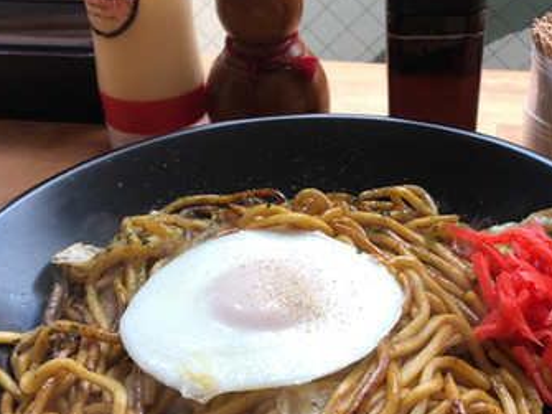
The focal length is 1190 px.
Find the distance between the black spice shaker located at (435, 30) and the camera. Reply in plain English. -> Along the camera's viewing axis, the black spice shaker located at (435, 30) is 55.8 centimetres out.
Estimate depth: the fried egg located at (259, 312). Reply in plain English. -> The picture puts the fried egg located at (259, 312) at a depth of 45.1 centimetres.
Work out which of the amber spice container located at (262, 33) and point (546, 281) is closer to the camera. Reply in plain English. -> Comparing the amber spice container located at (262, 33) with point (546, 281), the nearer to the camera is point (546, 281).
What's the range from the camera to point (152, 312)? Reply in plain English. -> The estimated depth of point (152, 312) from the camera is 46.3 centimetres.
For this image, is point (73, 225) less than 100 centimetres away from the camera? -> Yes
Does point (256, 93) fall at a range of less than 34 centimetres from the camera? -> No
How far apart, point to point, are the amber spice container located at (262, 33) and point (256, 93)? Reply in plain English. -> A straight line from the amber spice container located at (262, 33) to point (256, 93) would be 2.9 centimetres long.
